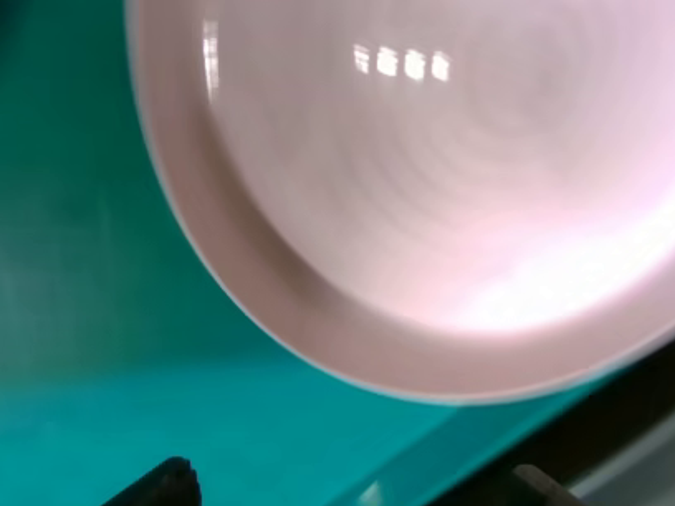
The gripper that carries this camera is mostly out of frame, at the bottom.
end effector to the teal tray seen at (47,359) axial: 5.9 cm.
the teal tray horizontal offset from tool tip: 8.7 cm left.
